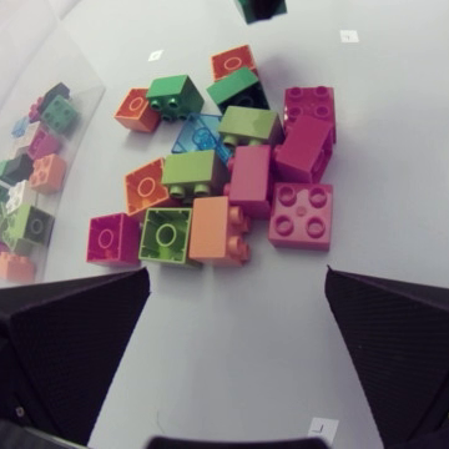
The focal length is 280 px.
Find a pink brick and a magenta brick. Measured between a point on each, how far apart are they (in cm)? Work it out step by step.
Pink brick: pixel (299, 230), depth ≈ 13.7 cm
Magenta brick: pixel (302, 155), depth ≈ 13.7 cm
Difference in the image plane ≈ 3.7 cm
Depth difference = 13.7 − 13.7 = 0.0 cm
Total distance = √(difference in the image plane² + depth difference²) = √(3.7² + 0.0²) = 3.7 cm
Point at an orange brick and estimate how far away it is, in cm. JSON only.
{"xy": [221, 223], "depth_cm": 13.8}
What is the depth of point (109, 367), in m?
0.06
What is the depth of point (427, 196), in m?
0.14
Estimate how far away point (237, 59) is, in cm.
19.0
